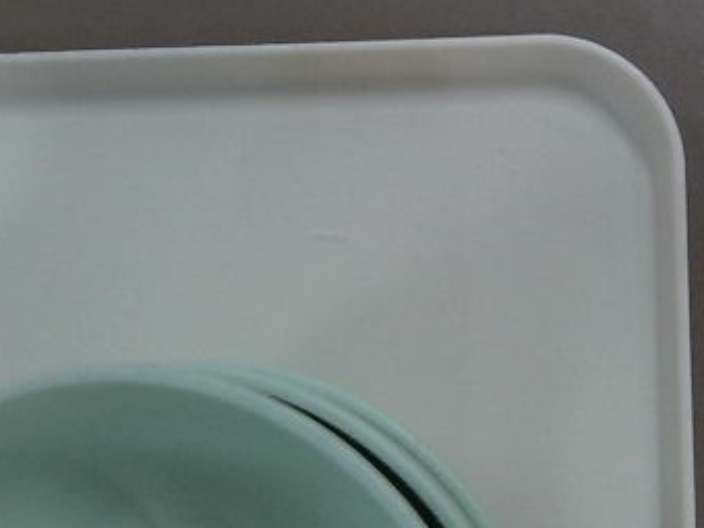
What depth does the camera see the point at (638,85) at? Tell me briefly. Depth: 23.4 cm.
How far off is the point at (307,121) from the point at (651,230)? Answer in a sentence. It comes to 9.5 cm.
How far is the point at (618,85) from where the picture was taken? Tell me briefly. Approximately 23.8 cm.
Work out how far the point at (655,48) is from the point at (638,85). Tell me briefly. ~1.8 cm
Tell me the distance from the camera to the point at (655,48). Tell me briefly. Roughly 24.5 cm.
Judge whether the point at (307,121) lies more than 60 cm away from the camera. no
